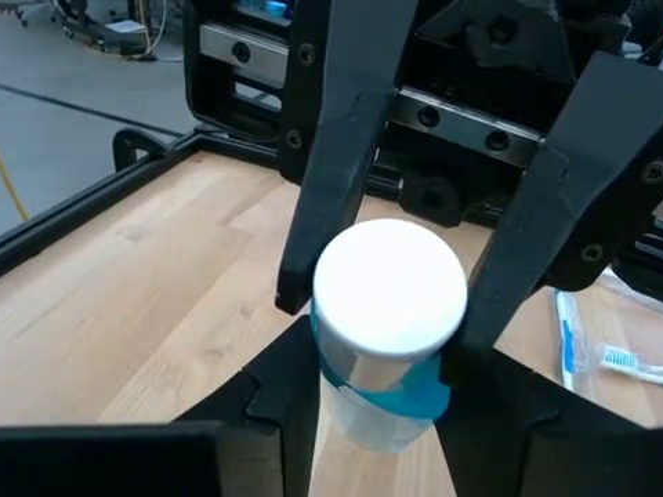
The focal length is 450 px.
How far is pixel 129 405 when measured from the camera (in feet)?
0.950

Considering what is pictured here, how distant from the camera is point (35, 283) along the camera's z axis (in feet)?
1.202

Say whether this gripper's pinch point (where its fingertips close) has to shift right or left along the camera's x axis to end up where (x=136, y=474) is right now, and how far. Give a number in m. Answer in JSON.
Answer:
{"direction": "left", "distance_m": 0.026}

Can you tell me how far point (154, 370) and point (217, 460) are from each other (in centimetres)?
30.9

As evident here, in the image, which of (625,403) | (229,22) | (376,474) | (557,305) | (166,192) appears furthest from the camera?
(166,192)

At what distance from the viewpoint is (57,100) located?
9.547 feet

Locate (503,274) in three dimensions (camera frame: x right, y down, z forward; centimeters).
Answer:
(3.2, 0.5, 8.3)

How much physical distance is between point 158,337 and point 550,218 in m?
0.317

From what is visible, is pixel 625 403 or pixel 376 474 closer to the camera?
pixel 376 474

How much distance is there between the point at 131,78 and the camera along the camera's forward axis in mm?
3449

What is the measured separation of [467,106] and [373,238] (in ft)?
0.233

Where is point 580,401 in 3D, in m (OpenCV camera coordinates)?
(0.037, 0.023, 0.066)

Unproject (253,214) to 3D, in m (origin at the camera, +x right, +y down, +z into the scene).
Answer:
(-0.088, -0.038, 0.501)

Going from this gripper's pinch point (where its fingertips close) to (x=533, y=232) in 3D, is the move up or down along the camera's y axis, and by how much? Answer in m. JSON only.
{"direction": "up", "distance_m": 0.023}

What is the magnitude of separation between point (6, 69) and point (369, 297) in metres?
4.142

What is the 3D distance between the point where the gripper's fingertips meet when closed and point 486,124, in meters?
0.062

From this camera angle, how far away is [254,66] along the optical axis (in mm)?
137

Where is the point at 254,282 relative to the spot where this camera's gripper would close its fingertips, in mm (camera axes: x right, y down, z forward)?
(-80, 11, 298)

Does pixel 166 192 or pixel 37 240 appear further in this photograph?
pixel 166 192

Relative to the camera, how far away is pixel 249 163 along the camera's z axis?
1.983ft

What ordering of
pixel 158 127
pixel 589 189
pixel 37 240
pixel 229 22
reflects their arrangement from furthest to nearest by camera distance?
pixel 158 127 > pixel 37 240 > pixel 229 22 > pixel 589 189

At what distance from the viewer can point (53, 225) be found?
41.3 cm

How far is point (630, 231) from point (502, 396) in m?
0.070

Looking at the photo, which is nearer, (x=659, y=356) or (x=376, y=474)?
(x=376, y=474)

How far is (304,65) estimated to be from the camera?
4.69 inches

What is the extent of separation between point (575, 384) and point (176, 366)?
12.23 inches

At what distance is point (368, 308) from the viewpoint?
6.6cm
